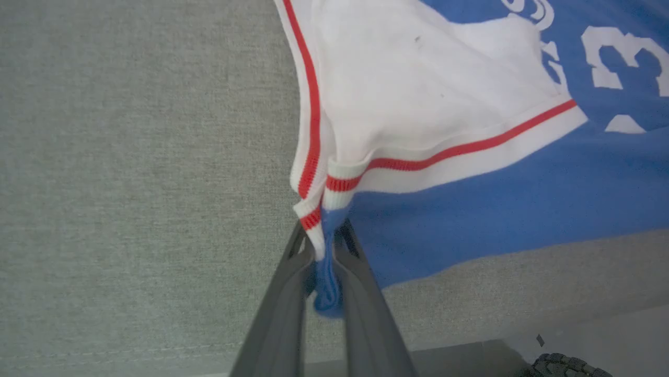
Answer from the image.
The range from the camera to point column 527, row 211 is 14.8 cm.
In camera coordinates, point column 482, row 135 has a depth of 14.3 cm.
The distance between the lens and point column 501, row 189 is 14.5 cm.
